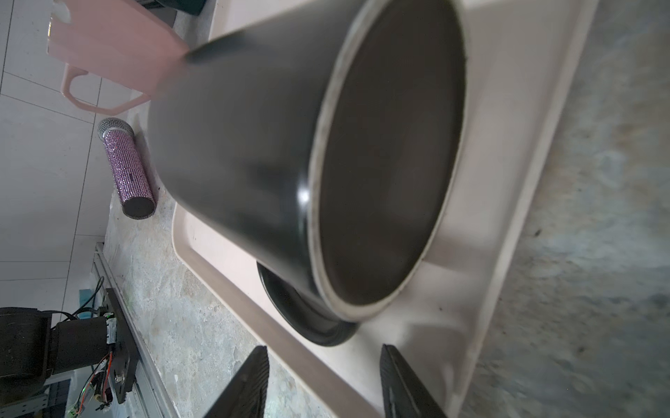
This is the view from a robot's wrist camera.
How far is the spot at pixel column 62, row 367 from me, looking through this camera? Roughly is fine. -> 0.31 meters.
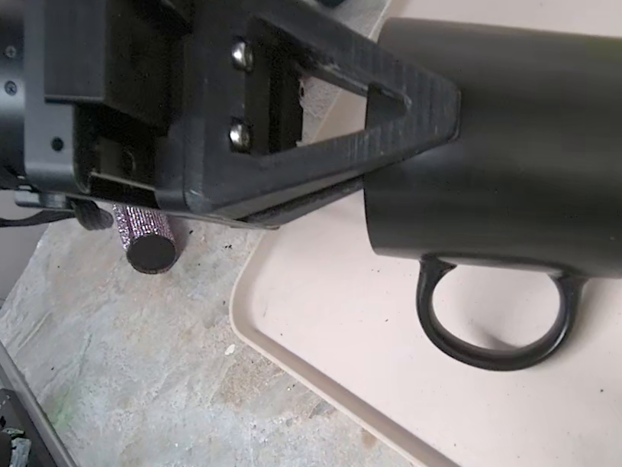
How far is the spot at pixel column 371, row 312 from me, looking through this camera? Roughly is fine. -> 0.28 meters.
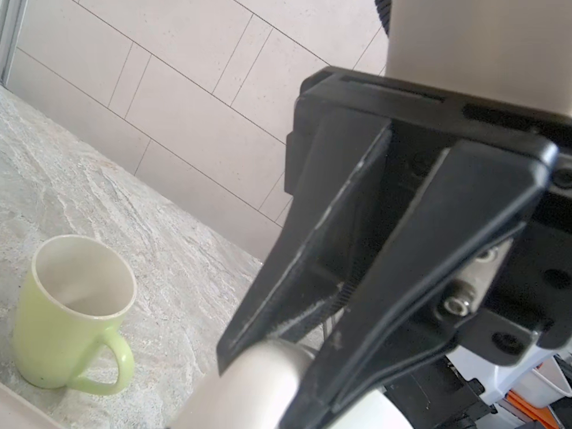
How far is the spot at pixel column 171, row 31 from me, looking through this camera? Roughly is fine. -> 0.63 meters.
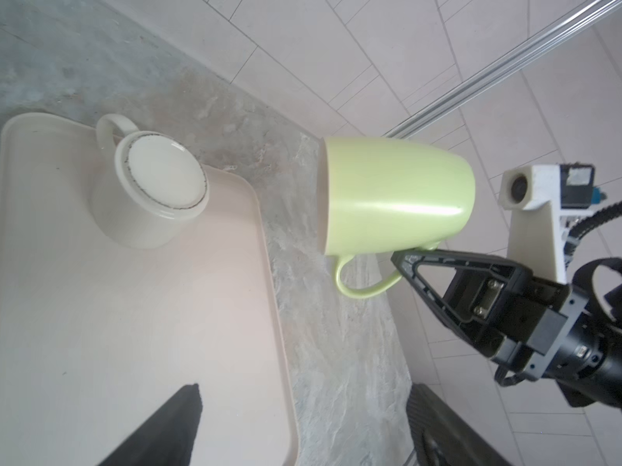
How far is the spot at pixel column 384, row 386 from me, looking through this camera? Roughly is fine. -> 0.54 meters.
